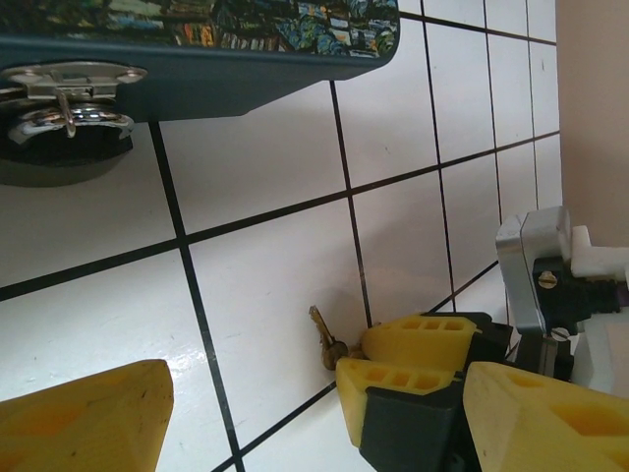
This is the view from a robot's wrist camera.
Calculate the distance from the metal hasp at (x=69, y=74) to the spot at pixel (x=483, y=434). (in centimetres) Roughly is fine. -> 11
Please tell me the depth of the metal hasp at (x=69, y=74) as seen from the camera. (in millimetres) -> 65
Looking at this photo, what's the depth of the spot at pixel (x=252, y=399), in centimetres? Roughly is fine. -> 18
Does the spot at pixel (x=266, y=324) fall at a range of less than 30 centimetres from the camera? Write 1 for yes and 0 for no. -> 1
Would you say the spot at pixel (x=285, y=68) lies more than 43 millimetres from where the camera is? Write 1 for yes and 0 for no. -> 1
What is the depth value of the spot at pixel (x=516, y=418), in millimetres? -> 72
